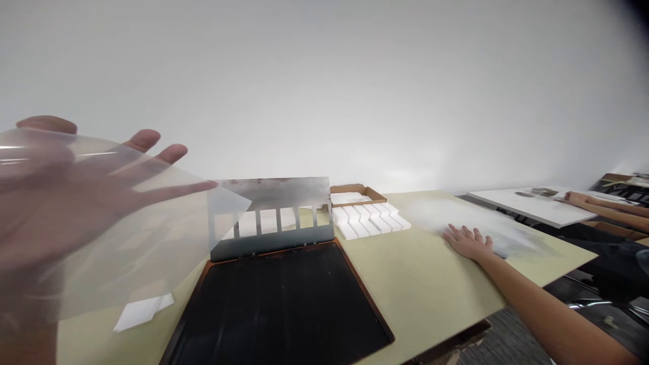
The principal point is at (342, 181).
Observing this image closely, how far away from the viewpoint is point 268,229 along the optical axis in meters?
0.400

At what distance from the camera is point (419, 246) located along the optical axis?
48.2cm

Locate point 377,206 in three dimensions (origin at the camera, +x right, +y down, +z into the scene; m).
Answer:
(0.138, 0.132, 0.632)

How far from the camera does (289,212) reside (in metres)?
0.518

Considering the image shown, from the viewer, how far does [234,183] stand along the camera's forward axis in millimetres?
375

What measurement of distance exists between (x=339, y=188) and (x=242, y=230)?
0.439 m

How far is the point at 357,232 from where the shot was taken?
0.517 metres

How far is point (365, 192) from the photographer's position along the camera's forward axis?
0.810m

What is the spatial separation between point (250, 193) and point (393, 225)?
1.515 ft

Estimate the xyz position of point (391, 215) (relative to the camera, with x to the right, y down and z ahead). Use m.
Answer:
(0.187, 0.171, 0.601)

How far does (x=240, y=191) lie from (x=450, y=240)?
641 mm

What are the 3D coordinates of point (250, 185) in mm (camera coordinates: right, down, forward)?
(-224, 11, 391)

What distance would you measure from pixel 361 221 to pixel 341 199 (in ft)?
0.524

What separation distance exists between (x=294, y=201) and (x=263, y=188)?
3.44 inches

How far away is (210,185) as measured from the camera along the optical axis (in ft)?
0.639

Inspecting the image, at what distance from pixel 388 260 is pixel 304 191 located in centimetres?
32.7

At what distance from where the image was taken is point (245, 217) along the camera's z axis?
1.260 ft

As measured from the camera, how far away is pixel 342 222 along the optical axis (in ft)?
1.789
